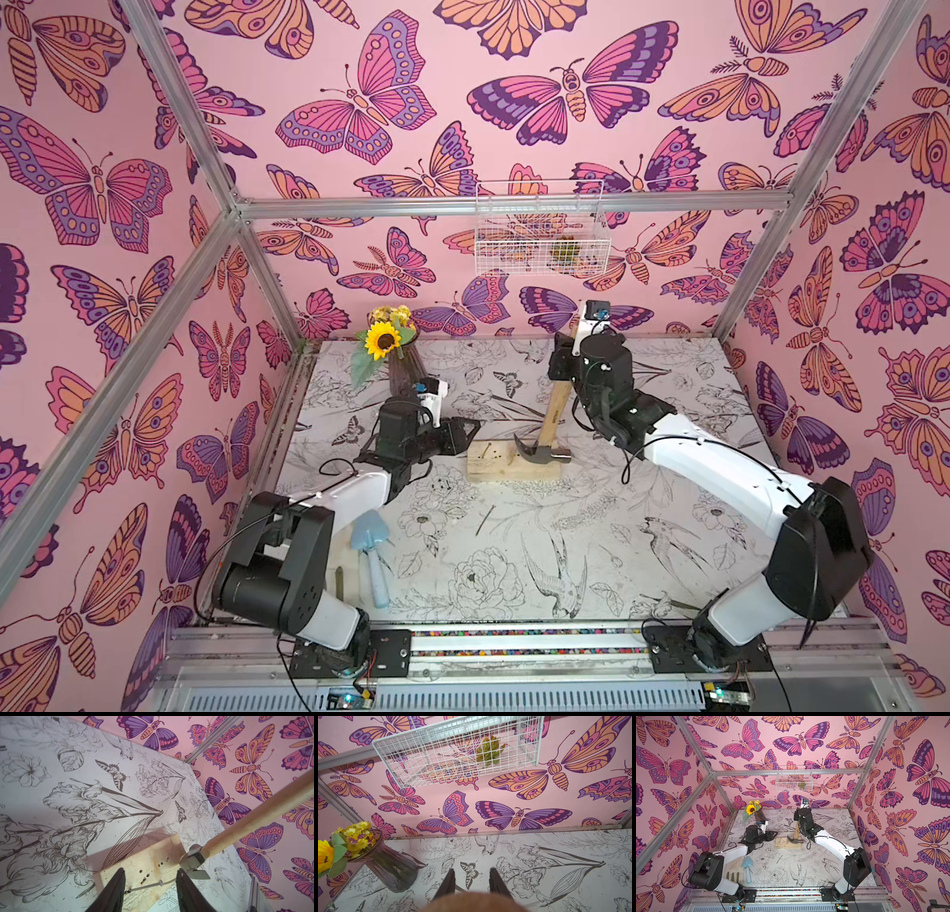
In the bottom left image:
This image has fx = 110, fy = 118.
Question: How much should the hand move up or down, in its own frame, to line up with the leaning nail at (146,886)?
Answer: 98 mm down

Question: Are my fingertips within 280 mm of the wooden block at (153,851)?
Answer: yes

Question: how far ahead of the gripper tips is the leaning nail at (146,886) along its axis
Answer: 48 mm

